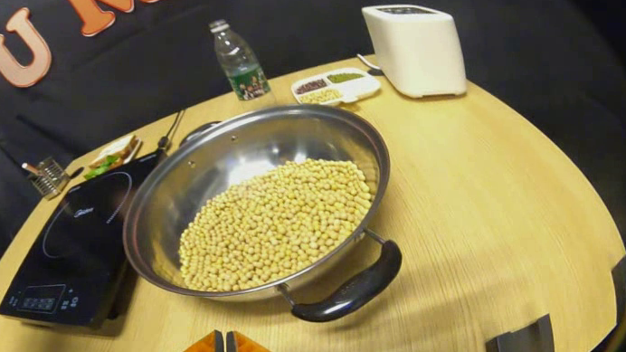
the white toaster @ (416, 50) depth (from camera) - 385 mm.
sensor-to-spot at pixel (210, 158) distance - 330 mm.
est. distance the small rack @ (49, 175) to the white toaster @ (416, 50) - 791 mm.
camera-nearest of the sandwich plate @ (112, 154) and the spot at pixel (254, 156) - The spot at pixel (254, 156).
lens-to-black induction cooktop @ (80, 240) distance - 287 mm.
the divided tray @ (334, 86) compared to the spot at pixel (138, 260), nearer - The spot at pixel (138, 260).
